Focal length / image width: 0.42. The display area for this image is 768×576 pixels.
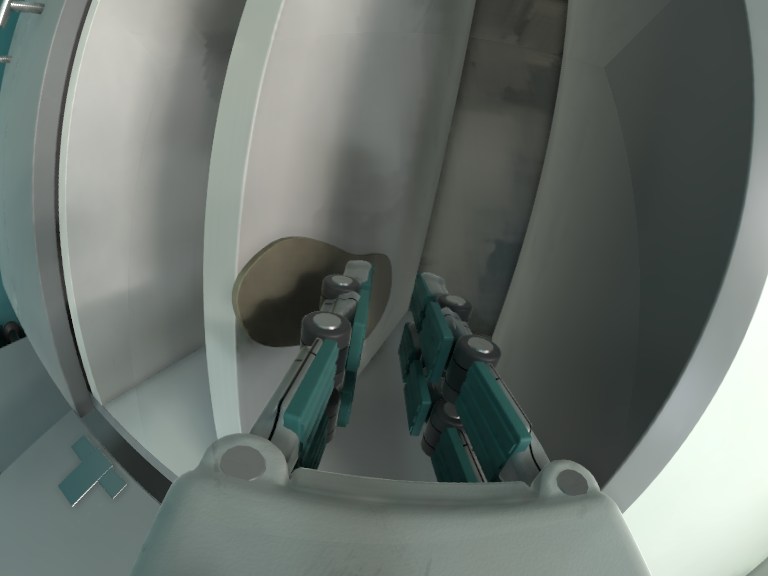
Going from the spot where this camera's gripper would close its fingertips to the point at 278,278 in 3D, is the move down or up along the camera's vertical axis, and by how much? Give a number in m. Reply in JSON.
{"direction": "up", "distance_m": 0.023}

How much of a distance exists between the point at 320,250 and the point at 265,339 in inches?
1.97

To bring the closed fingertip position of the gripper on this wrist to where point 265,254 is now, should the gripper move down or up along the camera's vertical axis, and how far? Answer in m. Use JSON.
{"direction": "up", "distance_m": 0.031}

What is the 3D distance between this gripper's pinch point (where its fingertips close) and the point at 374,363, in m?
0.201

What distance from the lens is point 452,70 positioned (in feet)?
1.026

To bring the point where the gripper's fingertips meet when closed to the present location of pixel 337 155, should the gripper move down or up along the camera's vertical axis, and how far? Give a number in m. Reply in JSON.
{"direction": "up", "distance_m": 0.081}

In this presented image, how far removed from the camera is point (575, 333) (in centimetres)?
14.1

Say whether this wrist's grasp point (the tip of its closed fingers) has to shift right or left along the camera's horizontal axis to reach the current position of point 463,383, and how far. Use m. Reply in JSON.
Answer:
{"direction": "right", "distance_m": 0.022}

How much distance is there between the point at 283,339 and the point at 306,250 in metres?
0.041

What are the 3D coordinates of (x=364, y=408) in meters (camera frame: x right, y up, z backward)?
(-0.017, -0.105, -0.269)

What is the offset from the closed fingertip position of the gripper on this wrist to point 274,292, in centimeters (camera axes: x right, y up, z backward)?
(-4.5, 1.7, 2.4)

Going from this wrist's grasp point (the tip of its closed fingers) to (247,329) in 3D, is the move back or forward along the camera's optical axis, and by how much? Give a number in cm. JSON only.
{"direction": "back", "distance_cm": 3.5}

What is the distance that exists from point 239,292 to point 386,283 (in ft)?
0.660

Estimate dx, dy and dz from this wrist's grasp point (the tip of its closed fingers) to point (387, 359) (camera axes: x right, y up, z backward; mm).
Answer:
(2, -59, -204)

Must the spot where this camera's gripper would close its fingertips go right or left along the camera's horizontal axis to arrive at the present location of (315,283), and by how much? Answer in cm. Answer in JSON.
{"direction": "left", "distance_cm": 3.5}

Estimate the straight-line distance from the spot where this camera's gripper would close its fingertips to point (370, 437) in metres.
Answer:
0.134

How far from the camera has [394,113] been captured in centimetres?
19.3

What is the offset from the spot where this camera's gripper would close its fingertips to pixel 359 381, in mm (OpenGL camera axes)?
(-25, -71, -157)

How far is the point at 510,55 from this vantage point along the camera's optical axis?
0.340 metres

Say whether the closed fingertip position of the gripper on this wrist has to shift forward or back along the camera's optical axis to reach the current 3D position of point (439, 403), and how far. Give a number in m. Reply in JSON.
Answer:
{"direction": "back", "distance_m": 0.037}
